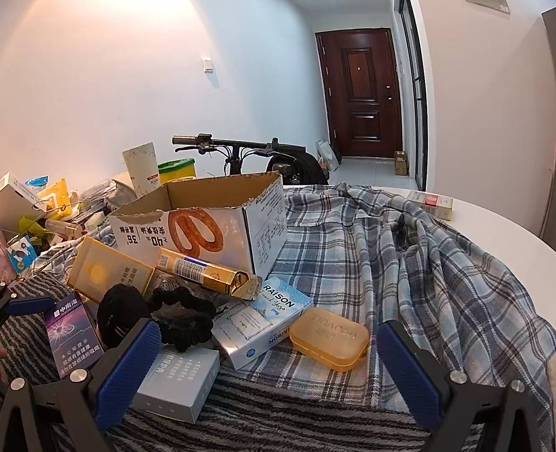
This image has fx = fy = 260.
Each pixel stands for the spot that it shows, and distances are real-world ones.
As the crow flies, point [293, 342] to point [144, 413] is 12.9 centimetres.
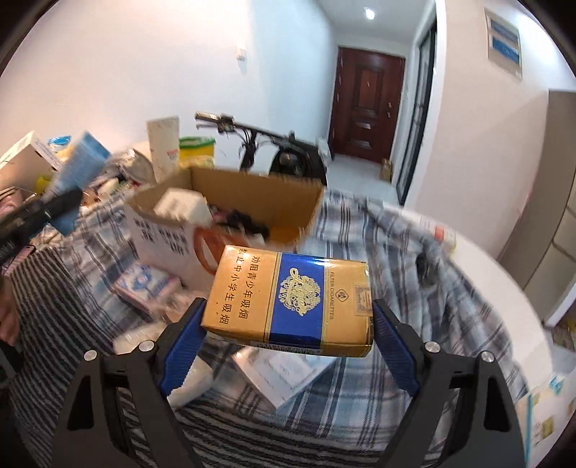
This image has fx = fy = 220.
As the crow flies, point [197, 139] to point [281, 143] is 33.1 centimetres.
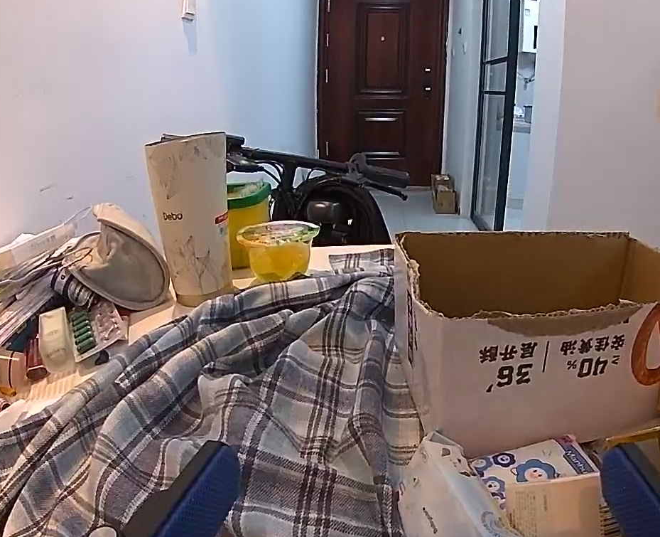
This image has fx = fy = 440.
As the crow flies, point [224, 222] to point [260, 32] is 196.8 centimetres.
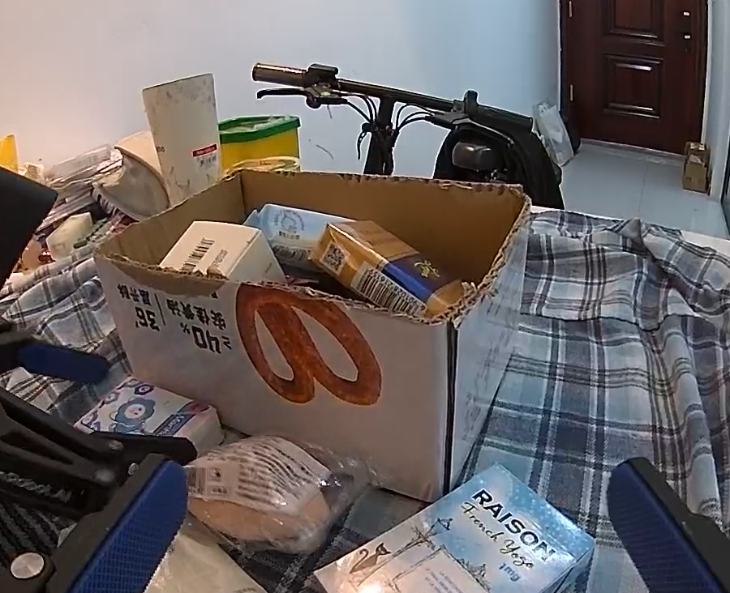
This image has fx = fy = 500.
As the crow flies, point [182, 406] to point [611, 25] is 413.0 centimetres.
